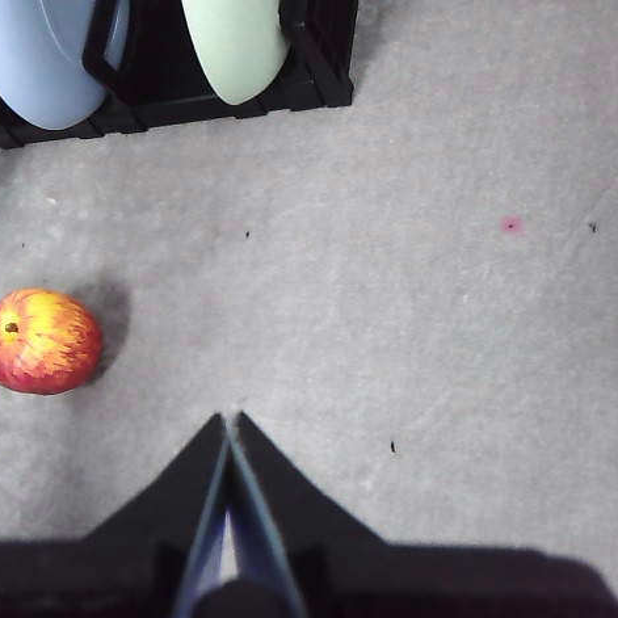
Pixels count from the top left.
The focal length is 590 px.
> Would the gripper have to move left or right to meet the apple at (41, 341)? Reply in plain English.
With the gripper as reference, the apple at (41, 341) sits to the left.
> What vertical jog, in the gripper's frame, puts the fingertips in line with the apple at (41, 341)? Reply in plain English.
For the arm to point straight at the apple at (41, 341), its up/down shift in the gripper's frame is 0.083 m down.
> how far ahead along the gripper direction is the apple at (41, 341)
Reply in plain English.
Moving straight along its axis, the tool tip reaches the level of the apple at (41, 341) after 0.233 m.
